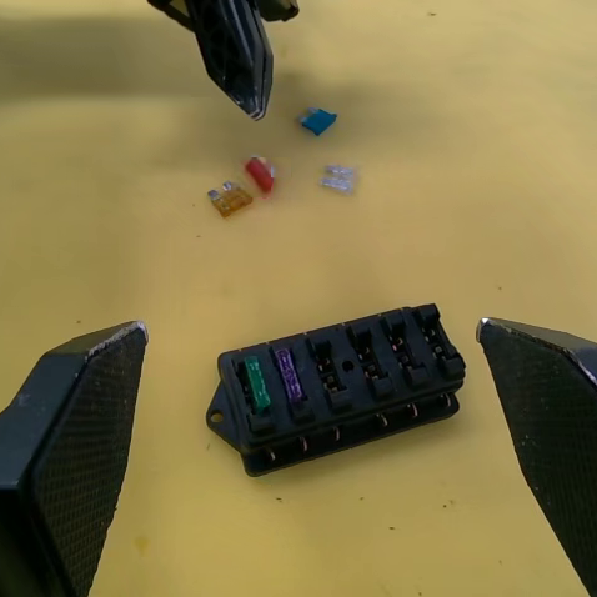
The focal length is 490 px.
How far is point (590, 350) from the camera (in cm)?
7.6
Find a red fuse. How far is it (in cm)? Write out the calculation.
Pixel: (259, 169)
Edges: (251, 159), (273, 186)
Span in the image = sqrt((273 - 251)**2 + (186 - 159)**2) = 35 px
Actual span ~ 1.9 cm
Distance from the camera = focal length * actual span / span in the image = 490 * 1.9 / 35 = 26.6 cm
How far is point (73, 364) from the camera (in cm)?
7.4
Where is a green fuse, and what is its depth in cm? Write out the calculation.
Pixel: (261, 397)
Edges: (252, 358), (263, 411)
Span in the image = sqrt((263 - 252)**2 + (411 - 358)**2) = 54 px
Actual span ~ 2.0 cm
Distance from the camera = focal length * actual span / span in the image = 490 * 2.0 / 54 = 18.1 cm
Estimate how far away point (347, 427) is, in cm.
19.2
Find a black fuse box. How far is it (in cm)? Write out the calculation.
Pixel: (314, 394)
Edges: (209, 424), (455, 348)
Span in the image = sqrt((455 - 209)**2 + (424 - 348)**2) = 257 px
Actual span ~ 10.2 cm
Distance from the camera = focal length * actual span / span in the image = 490 * 10.2 / 257 = 19.4 cm
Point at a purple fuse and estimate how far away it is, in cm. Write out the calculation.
Pixel: (284, 356)
Edges: (281, 350), (297, 403)
Span in the image = sqrt((297 - 281)**2 + (403 - 350)**2) = 55 px
Actual span ~ 2.0 cm
Distance from the camera = focal length * actual span / span in the image = 490 * 2.0 / 55 = 17.8 cm
